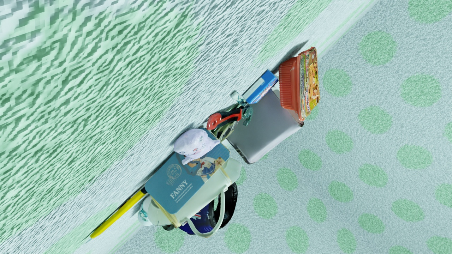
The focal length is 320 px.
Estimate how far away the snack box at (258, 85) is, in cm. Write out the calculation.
Edges: (246, 101), (273, 74)
Real size ≈ 9.4 cm
Size in the image = √((273 − 246)² + (101 − 74)²) = 38 px
Depth = focal length × real size / size in the image = 320 × 9.4 / 38 = 79.2 cm
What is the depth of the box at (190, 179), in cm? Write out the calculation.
Edges: (221, 144), (162, 206)
Real size ≈ 17.2 cm
Size in the image = √((221 − 162)² + (206 − 144)²) = 86 px
Depth = focal length × real size / size in the image = 320 × 17.2 / 86 = 64.0 cm
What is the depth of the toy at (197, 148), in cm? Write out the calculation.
Edges: (182, 164), (218, 140)
Real size ≈ 7.7 cm
Size in the image = √((218 − 182)² + (164 − 140)²) = 43 px
Depth = focal length × real size / size in the image = 320 × 7.7 / 43 = 57.3 cm
